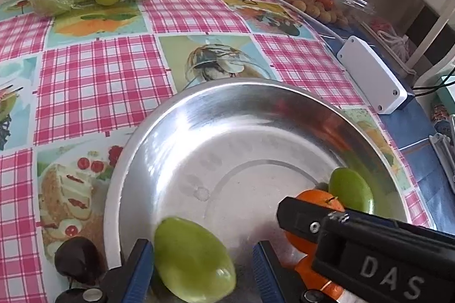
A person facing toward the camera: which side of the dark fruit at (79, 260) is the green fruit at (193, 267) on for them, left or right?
left

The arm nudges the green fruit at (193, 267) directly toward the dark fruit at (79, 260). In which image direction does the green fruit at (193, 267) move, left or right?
left

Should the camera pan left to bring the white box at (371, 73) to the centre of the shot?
no

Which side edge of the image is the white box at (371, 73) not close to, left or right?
left

